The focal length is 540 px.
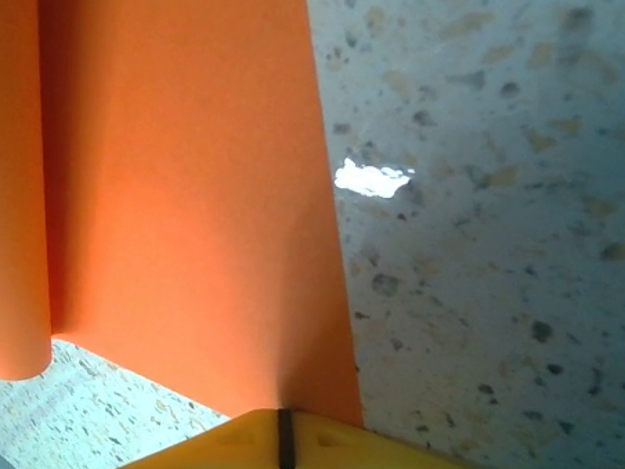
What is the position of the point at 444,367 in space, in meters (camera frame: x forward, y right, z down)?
(0.067, 0.016, 0.016)

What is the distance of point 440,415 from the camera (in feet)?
0.235

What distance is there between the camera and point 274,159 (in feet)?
0.217

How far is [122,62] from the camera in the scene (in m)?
0.073

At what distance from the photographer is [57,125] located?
89 mm

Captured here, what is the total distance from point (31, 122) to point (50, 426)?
0.459 feet

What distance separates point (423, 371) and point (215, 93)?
0.044 m

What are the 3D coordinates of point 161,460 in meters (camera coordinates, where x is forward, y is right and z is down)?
(0.070, -0.020, 0.030)

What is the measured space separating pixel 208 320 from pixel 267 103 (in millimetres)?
44

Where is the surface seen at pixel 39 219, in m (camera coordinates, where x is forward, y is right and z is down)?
(0.101, -0.053, -0.003)

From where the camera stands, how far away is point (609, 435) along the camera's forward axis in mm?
59

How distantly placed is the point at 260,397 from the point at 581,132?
0.225 ft

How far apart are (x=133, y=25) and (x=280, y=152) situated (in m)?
0.026

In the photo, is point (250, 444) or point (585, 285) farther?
point (250, 444)

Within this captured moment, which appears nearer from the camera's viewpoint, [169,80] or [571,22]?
[571,22]

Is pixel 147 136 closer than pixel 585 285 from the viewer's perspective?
No

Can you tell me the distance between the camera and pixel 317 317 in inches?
2.99

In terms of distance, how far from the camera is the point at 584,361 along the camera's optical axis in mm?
56

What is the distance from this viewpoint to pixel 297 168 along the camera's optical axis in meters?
0.065

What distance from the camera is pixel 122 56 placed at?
72 mm
